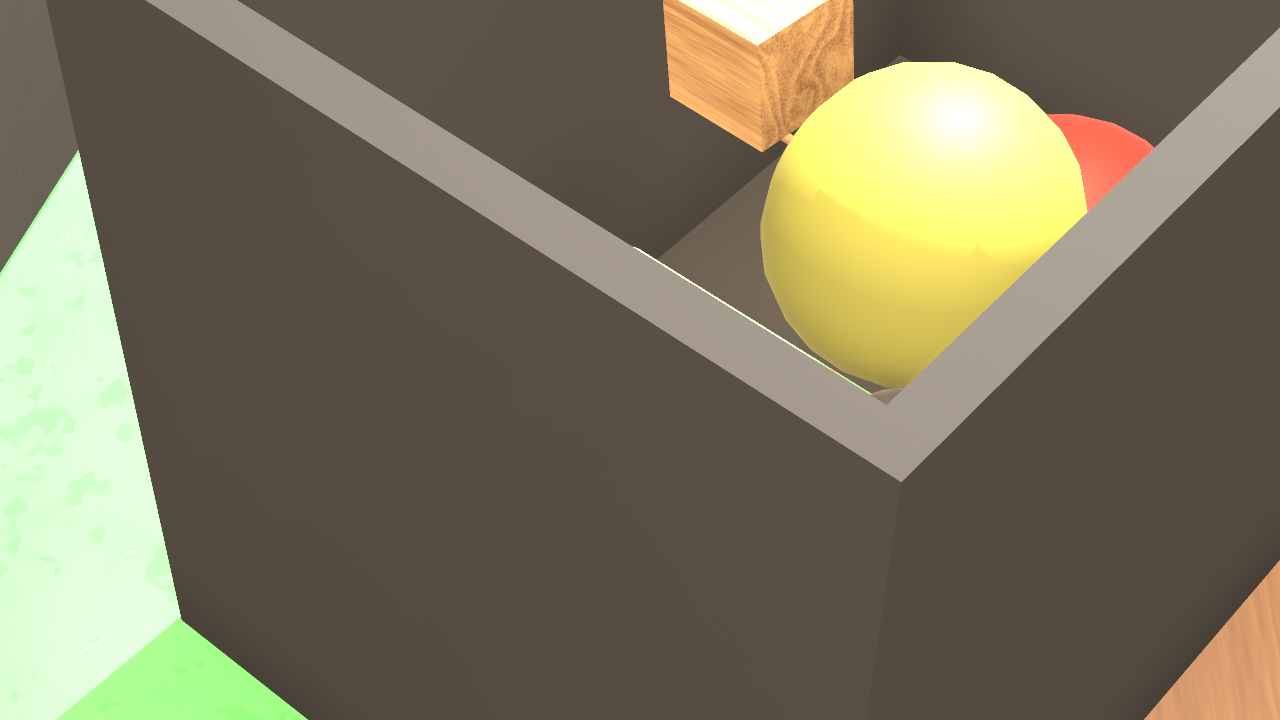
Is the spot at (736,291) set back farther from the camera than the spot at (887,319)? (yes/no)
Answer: Yes.
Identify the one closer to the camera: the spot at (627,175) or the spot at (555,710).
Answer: The spot at (555,710).
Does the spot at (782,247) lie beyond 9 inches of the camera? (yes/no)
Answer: Yes.
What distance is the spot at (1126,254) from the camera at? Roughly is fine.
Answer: 16 inches.
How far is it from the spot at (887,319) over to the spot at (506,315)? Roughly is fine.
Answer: 6 inches.
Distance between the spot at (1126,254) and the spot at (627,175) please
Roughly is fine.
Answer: 11 inches.
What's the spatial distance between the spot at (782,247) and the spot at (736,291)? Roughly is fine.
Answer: 6 inches.
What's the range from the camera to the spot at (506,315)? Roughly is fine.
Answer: 16 inches.
